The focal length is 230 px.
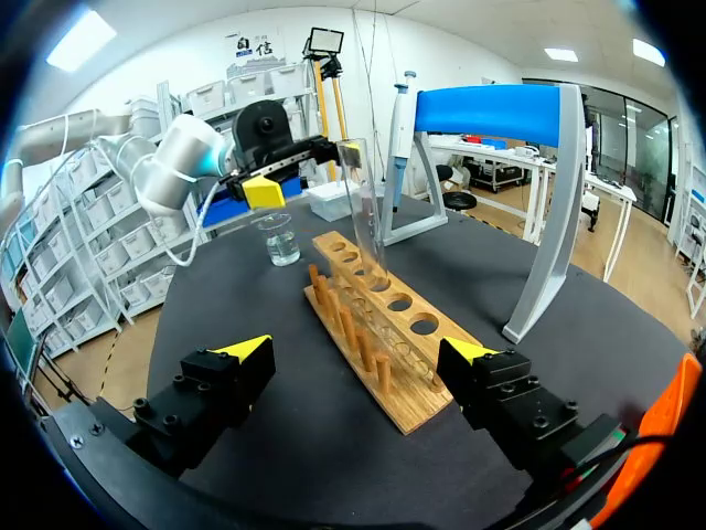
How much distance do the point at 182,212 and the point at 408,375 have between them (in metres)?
2.126

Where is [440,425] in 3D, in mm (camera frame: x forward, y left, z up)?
(156, -73, -148)

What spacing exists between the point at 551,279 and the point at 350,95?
255.9 cm

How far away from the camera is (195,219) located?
1.460 metres

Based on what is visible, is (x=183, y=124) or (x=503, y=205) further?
(x=503, y=205)

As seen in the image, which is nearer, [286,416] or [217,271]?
[286,416]

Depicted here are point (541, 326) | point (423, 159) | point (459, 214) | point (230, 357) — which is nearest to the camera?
point (230, 357)

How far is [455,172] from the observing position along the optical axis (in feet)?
8.556

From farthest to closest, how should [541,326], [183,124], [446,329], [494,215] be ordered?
[494,215], [183,124], [541,326], [446,329]

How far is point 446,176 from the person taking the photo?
1.775 metres

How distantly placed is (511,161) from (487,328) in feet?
5.552

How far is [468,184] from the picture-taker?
2.882 m

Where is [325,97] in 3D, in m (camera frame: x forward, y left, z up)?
(1.935, 0.320, 1.616)

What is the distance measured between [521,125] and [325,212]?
0.470 meters

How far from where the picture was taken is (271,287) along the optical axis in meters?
0.373

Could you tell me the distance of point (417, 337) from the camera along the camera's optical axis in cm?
15.1

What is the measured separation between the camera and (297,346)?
0.262 m

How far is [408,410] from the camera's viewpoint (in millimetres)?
165

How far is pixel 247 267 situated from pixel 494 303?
447 millimetres

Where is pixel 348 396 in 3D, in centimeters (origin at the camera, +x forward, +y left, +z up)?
(19.9, 0.9, -13.6)

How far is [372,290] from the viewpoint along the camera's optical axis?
20.5 cm

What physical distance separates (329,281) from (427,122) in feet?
0.907

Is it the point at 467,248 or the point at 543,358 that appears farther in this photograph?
the point at 467,248
